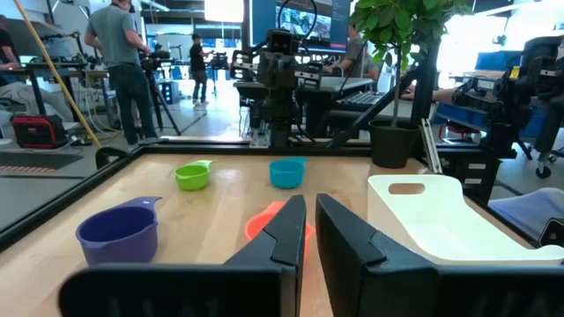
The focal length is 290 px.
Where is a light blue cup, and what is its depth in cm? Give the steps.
Location: (288, 167)
Edge pixels: (270, 173), (303, 173)
Size in pixels = 303 - 270 = 33 px
Real size ≈ 6.6 cm
Depth = focal length · real size / size in pixels = 290 · 6.6 / 33 = 58.0 cm
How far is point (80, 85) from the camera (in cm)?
420.7
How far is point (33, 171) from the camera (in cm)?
275.2
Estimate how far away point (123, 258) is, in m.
0.312
